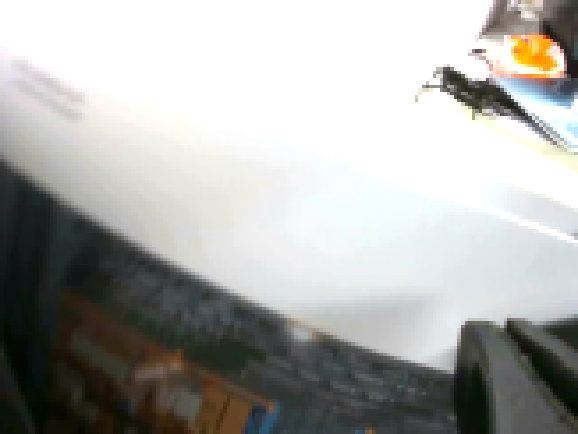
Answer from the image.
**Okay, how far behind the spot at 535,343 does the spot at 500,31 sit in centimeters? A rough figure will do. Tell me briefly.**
by 127 cm

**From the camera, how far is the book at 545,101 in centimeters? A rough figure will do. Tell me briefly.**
Approximately 93 cm.

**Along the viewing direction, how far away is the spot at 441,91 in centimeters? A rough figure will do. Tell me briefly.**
96 cm, roughly.

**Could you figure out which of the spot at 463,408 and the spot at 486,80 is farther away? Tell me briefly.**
The spot at 486,80 is farther.

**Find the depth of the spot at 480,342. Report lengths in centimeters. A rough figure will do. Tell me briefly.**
Depth: 10 cm.

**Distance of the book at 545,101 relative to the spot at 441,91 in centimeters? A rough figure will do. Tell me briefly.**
17 cm

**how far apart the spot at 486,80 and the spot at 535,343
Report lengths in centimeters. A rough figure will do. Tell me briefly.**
About 95 cm.

